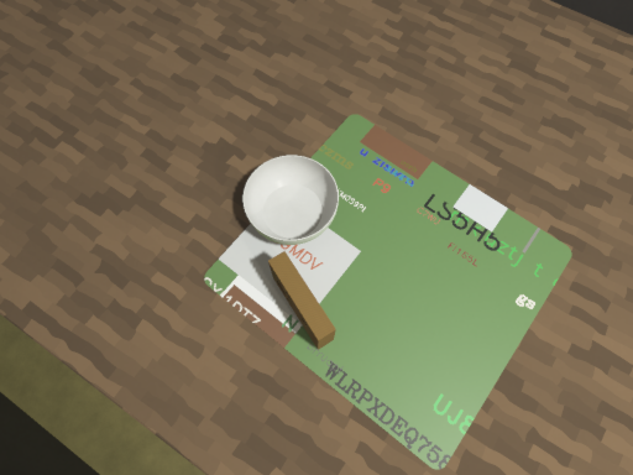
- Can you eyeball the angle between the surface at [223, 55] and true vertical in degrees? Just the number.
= 90
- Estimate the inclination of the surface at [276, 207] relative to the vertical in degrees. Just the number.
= 90
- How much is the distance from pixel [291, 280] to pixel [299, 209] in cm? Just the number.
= 12
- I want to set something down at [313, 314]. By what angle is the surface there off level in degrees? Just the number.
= 1
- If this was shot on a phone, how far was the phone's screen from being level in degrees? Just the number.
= 22
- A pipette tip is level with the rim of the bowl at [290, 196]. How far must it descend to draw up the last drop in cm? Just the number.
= 4
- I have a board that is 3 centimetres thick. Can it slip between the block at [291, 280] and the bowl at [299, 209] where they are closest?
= no
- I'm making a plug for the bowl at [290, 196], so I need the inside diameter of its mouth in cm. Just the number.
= 11
